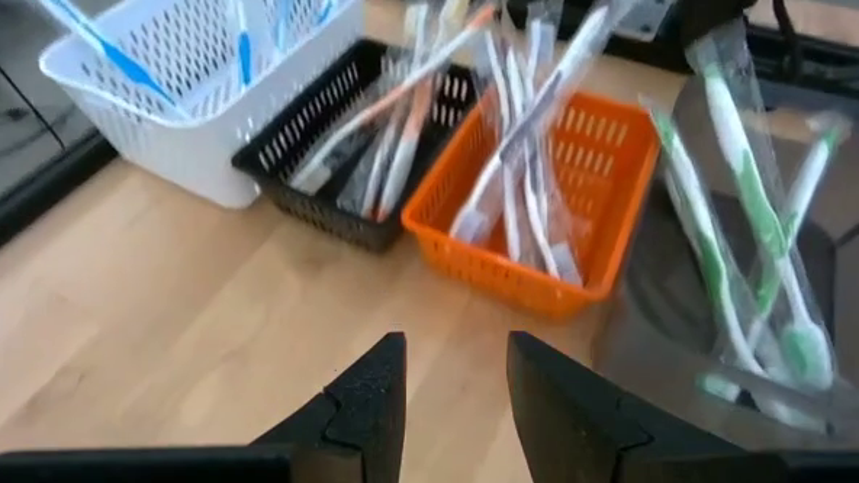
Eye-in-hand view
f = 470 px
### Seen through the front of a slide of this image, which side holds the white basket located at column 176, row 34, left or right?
Left

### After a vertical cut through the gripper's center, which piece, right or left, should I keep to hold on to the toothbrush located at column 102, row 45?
Left

